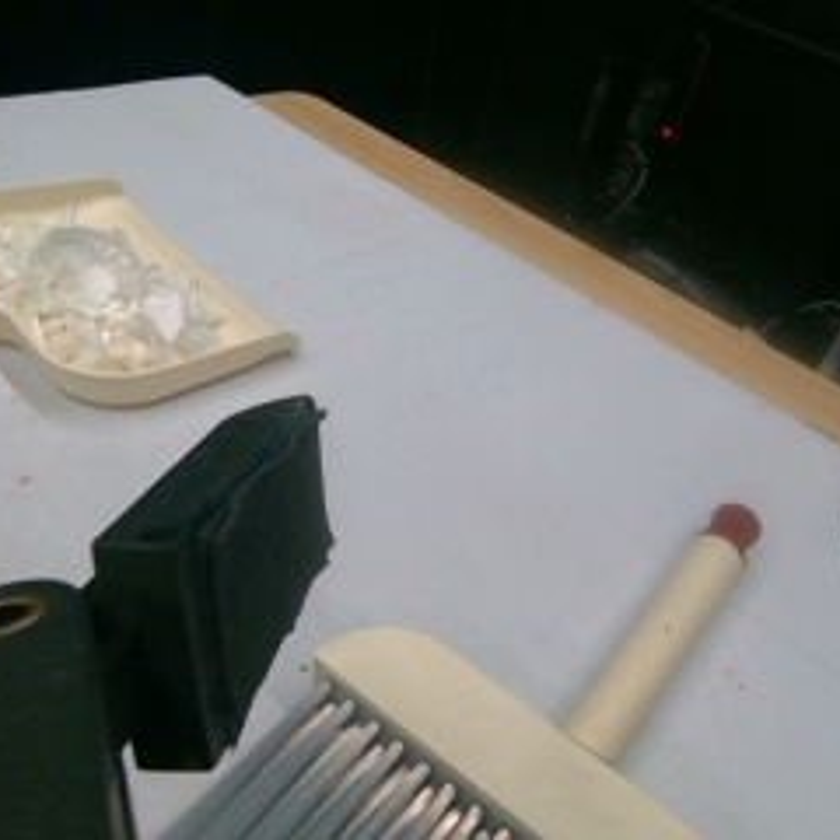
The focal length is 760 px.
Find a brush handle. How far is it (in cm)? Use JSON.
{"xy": [607, 715], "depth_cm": 24.1}
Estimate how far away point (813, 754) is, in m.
0.267
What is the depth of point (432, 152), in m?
1.586
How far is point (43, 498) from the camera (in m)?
0.274
